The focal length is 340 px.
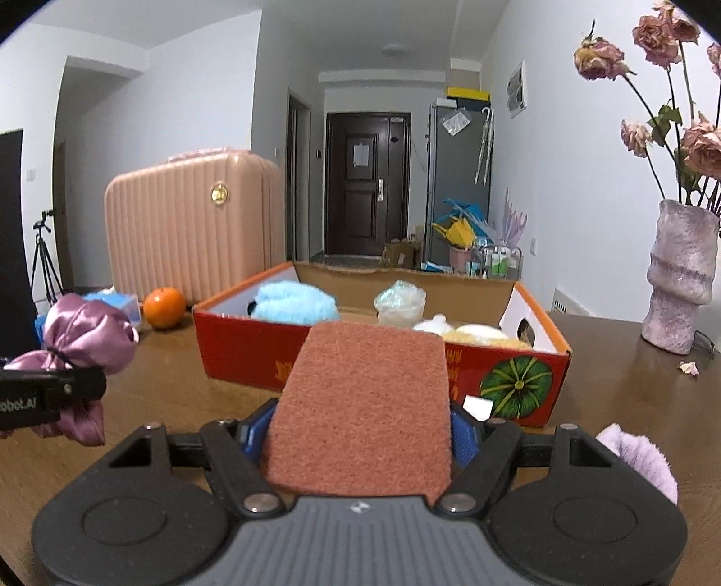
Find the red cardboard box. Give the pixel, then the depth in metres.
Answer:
(244, 350), 0.280 metres

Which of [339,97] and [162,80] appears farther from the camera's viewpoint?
[339,97]

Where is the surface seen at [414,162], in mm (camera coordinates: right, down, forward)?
(727, -2226, 4187)

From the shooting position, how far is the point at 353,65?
10.982ft

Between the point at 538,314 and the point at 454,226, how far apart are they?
2.35 metres

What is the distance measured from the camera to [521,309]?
36.7 cm

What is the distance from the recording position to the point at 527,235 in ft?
5.64

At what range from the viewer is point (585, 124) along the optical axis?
91.4 cm

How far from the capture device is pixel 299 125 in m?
3.50

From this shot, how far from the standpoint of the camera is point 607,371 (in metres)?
0.33

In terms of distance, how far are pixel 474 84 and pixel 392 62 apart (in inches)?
46.10

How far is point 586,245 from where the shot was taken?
104.1 cm

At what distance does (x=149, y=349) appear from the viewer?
356 millimetres

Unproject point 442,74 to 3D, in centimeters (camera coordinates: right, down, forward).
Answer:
(104.4, -325.0, 336.3)

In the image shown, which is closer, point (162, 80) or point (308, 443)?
point (308, 443)

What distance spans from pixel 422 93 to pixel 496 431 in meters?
4.85

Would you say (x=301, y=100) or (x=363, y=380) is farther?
(x=301, y=100)

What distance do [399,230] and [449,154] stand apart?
6.694ft

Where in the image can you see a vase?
[682,280]
